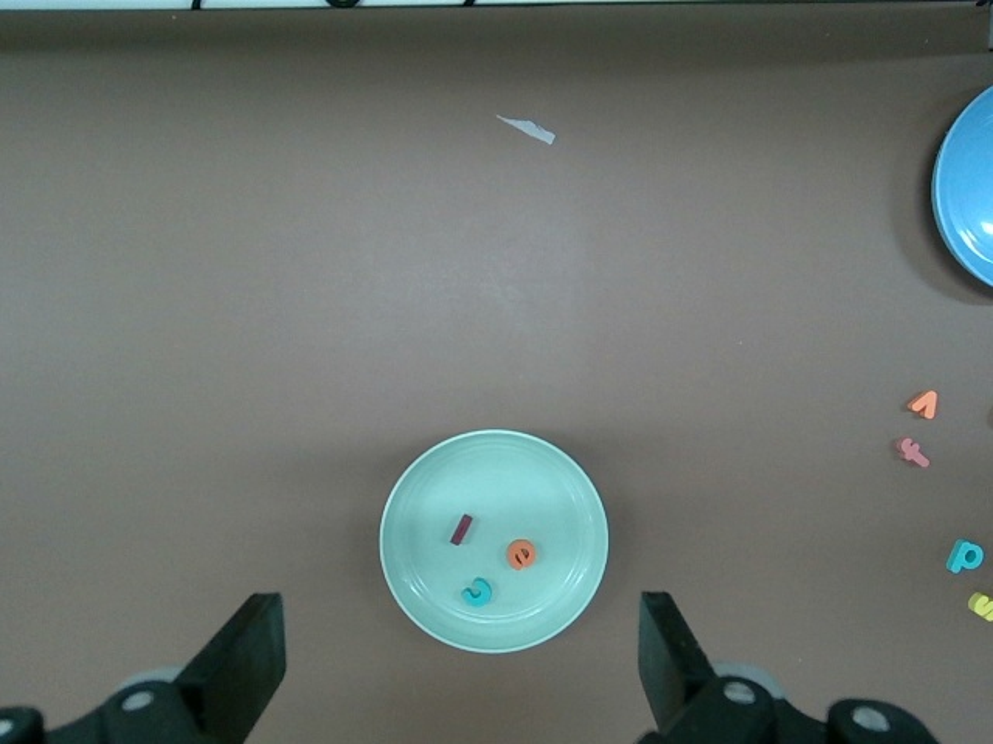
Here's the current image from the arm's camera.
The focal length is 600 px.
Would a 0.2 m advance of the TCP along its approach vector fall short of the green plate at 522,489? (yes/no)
Yes.
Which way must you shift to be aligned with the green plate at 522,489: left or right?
right
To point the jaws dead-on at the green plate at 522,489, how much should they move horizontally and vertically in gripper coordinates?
Right: 0.028 m and down: 0.068 m.
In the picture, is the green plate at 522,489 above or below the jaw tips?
Above.
